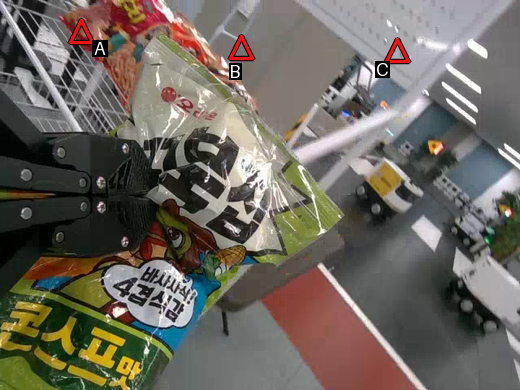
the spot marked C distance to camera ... 472 mm
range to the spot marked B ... 1780 mm
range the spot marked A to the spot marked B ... 1216 mm
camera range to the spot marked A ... 689 mm
